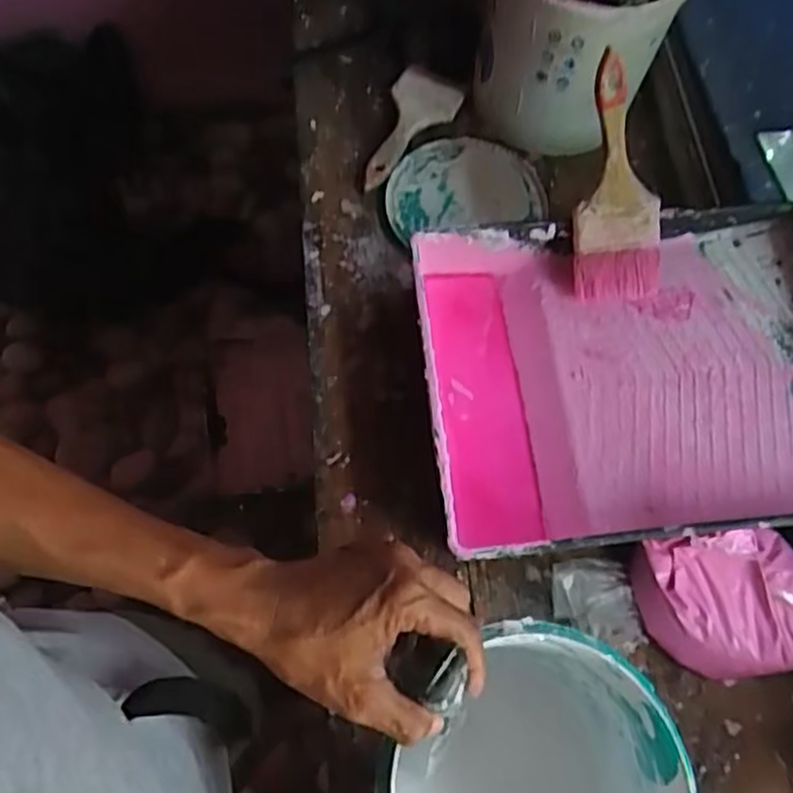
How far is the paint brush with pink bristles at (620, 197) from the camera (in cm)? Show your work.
Edge pixels: (614, 49), (612, 298)
Physical size across the line of sight ≈ 21.4 cm
Size in pixels = √((614 - 612)² + (298 - 49)²) = 249 px
Focal length ≈ 710 px
Distance from the camera = focal length · physical size / size in pixels = 710 · 21.4 / 249 = 61.0 cm
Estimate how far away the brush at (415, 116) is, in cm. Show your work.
Edge pixels: (434, 75), (368, 192)
Physical size across the line of sight ≈ 14.4 cm
Size in pixels = √((434 - 368)² + (192 - 75)²) = 134 px
Distance from the camera = focal length · physical size / size in pixels = 710 · 14.4 / 134 = 76.3 cm
